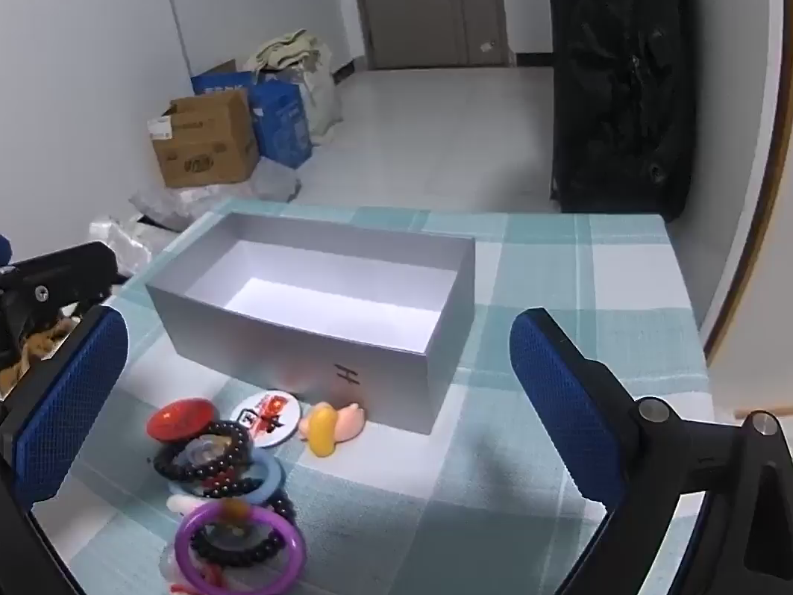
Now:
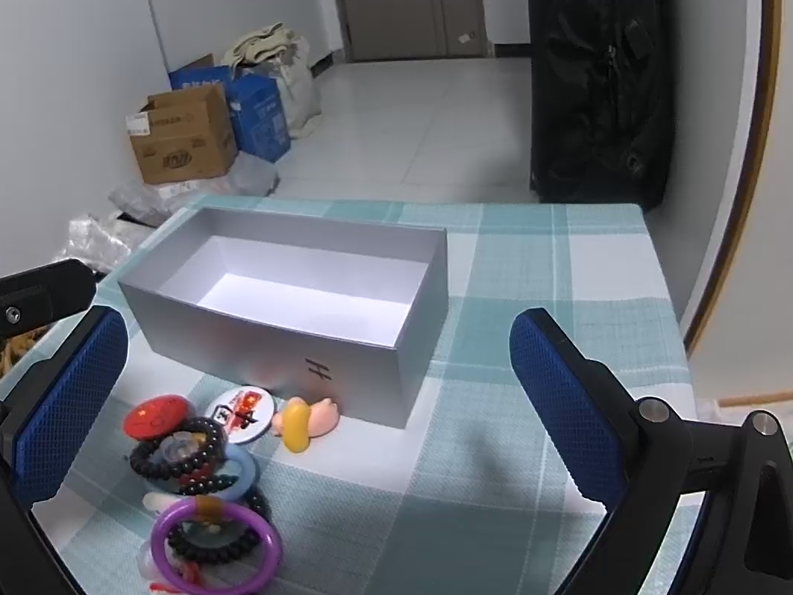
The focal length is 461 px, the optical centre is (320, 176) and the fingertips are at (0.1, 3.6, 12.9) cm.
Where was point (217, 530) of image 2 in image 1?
[241, 533]
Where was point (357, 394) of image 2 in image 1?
[384, 400]
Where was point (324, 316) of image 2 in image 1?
[351, 321]
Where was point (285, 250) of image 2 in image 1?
[311, 255]
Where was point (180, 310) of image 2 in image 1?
[207, 313]
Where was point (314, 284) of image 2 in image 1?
[341, 289]
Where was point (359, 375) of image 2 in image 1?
[386, 381]
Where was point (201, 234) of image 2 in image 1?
[228, 238]
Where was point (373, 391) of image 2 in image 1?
[400, 397]
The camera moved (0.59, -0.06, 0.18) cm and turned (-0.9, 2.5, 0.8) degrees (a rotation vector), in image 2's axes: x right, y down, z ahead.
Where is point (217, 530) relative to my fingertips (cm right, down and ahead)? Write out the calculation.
Match in image 1: (241, 533)
Lens distortion: too large to triangulate
Estimated depth ≈ 16.4 cm
Right of the camera ≈ -4.8 cm
Down from the camera ≈ 16.5 cm
Offset = (right, down, depth) - fingertips = (-4.8, 16.5, 16.4) - (0.1, 3.6, 12.9) = (-4.9, 12.9, 3.5) cm
Would the fingertips close on that exact spot? no
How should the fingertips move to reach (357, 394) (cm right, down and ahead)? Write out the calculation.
Match in image 1: (384, 400)
Lens distortion: too large to triangulate
Estimated depth ≈ 20.7 cm
Right of the camera ≈ 1.8 cm
Down from the camera ≈ 10.7 cm
Offset = (right, down, depth) - fingertips = (1.8, 10.7, 20.7) - (0.1, 3.6, 12.9) = (1.7, 7.1, 7.8) cm
Would the fingertips close on that exact spot? no
